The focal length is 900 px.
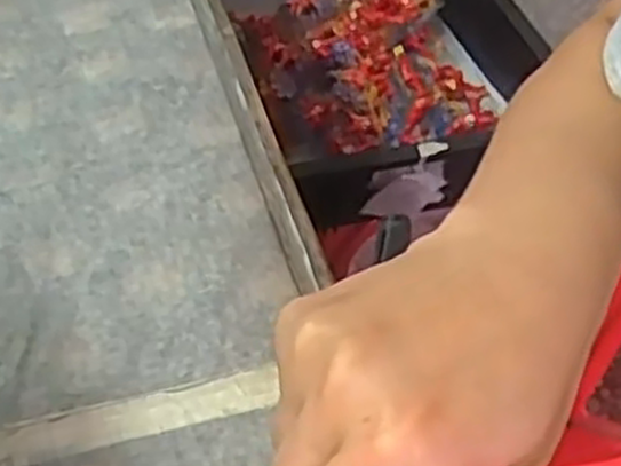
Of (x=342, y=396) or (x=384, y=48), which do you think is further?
(x=384, y=48)

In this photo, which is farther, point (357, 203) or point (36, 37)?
point (357, 203)

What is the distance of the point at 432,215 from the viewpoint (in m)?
0.81

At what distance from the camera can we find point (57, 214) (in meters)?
0.42

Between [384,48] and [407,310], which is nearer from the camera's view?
[407,310]

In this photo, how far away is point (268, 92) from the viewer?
0.85 metres

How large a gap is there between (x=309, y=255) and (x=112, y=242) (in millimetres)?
92

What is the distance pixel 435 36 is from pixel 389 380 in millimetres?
800

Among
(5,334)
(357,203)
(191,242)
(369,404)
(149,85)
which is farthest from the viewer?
(357,203)

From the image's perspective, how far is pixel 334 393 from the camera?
0.21m

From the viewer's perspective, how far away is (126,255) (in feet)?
1.33

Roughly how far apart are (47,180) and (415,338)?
0.27 metres

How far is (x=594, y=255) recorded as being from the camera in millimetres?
262

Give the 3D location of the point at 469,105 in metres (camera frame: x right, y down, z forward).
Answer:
(0.143, -0.114, 0.860)

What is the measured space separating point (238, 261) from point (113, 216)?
0.07 meters

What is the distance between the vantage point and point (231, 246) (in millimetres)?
410

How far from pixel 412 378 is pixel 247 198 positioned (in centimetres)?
23.4

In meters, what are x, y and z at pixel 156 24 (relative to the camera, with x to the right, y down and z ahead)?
(-0.089, -0.118, 0.522)

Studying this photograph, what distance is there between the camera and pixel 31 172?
44.0 cm

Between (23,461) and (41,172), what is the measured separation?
16.2 cm

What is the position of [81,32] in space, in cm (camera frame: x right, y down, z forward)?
(-13.1, -11.4, 51.5)

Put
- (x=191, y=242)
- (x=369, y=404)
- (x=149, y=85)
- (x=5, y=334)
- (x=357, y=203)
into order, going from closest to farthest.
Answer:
(x=369, y=404)
(x=5, y=334)
(x=191, y=242)
(x=149, y=85)
(x=357, y=203)

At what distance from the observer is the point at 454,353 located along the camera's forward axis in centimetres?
21.7
